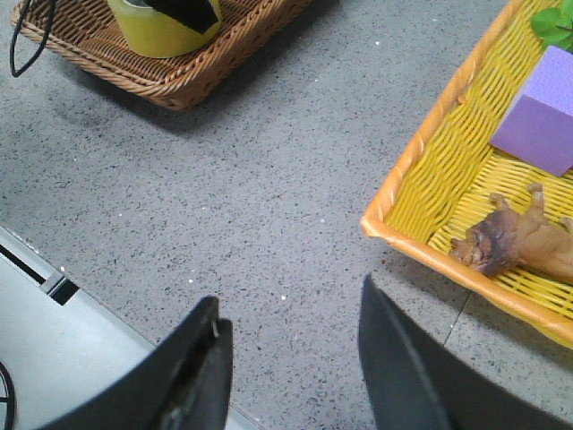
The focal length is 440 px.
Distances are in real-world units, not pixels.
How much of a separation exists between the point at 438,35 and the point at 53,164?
0.412 m

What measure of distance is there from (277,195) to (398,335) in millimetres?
292

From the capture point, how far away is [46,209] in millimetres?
391

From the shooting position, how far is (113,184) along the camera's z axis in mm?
401

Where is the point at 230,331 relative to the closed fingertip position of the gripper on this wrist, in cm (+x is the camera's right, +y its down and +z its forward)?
(-1.7, 0.2, 0.1)

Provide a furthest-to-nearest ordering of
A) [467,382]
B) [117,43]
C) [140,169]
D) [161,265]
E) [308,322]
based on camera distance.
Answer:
[117,43] > [140,169] > [161,265] > [308,322] > [467,382]

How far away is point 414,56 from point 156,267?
329mm

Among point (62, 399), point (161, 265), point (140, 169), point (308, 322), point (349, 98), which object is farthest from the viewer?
point (62, 399)

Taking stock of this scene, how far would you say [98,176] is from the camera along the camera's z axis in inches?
16.00

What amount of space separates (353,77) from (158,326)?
300 millimetres

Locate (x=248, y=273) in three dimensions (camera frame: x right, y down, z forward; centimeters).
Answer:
(-2.7, 5.3, 33.6)

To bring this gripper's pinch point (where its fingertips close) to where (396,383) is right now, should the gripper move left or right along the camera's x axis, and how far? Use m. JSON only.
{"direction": "right", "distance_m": 0.018}

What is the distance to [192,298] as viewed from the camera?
329 mm

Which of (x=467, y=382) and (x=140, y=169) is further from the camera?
(x=140, y=169)

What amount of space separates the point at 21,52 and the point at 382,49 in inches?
16.56

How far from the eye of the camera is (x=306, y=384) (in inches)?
11.32

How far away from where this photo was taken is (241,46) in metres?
0.417

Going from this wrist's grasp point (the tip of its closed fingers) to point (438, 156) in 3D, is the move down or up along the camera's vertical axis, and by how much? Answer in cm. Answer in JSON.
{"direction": "up", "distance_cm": 6.7}

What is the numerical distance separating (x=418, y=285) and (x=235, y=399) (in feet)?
0.486

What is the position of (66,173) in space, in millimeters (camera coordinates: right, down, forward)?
(-202, -29, 413)

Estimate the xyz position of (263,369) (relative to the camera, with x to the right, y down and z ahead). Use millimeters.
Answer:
(-13, 110, 295)

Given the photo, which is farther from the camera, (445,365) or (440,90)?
(440,90)

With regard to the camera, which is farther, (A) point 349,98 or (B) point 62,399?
(B) point 62,399

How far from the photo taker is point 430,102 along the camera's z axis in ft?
1.376

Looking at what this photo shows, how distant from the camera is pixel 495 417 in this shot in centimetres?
6.1

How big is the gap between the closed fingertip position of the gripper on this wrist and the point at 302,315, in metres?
0.203

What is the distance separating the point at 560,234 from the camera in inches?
11.40
